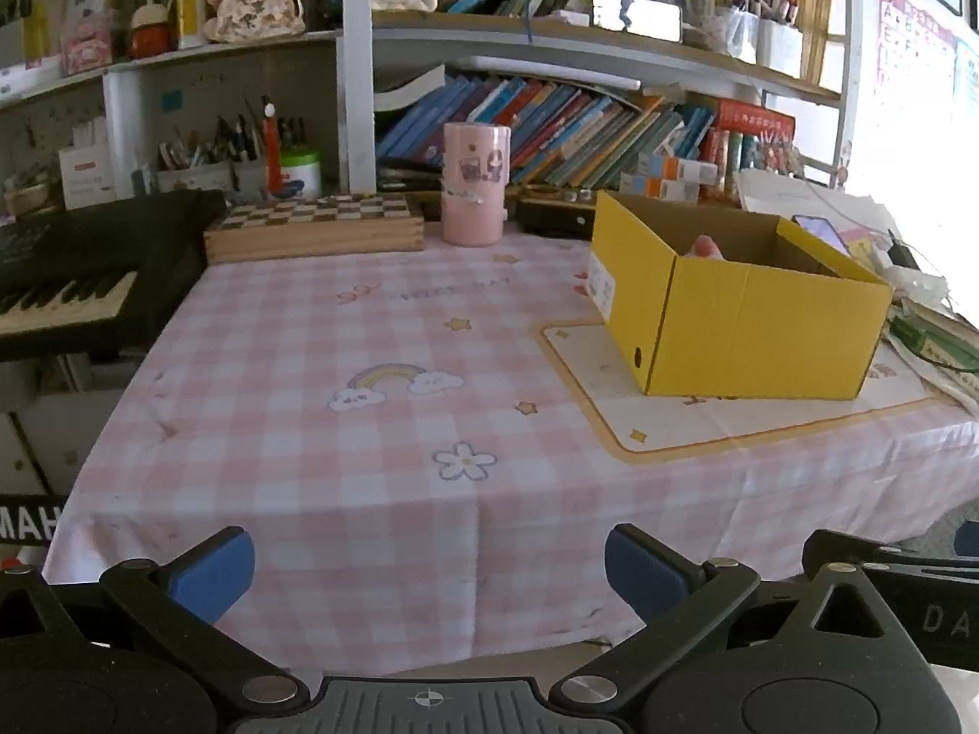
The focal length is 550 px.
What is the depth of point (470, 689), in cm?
6.0
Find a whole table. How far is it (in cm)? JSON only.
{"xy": [299, 363], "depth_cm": 44.4}
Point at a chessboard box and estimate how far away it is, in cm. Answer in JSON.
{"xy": [313, 224], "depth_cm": 64.7}
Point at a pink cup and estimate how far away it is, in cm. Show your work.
Position in the image: (475, 184)
Endpoints: (441, 183), (505, 186)
Size in the image = sqrt((505 - 441)**2 + (186 - 183)**2) = 64 px
True size ~ 8.2 cm
Distance from the camera = focal length * true size / size in the image = 550 * 8.2 / 64 = 70.5 cm
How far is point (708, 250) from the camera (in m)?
0.48
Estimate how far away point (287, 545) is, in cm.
31.7
